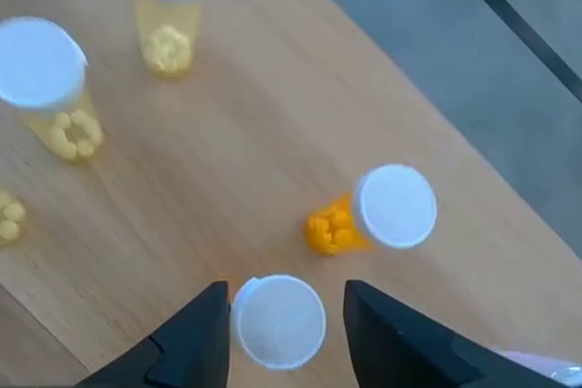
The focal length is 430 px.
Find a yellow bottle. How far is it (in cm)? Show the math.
Location: (163, 52)
Endpoints: (138, 31), (197, 31)
Span in pixels = 197 - 138 = 59 px
Real span ~ 2.3 cm
Distance from the camera = focal length * real span / span in pixels = 430 * 2.3 / 59 = 16.8 cm
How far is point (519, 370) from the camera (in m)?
0.062
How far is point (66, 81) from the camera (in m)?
0.118
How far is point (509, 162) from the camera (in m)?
1.411
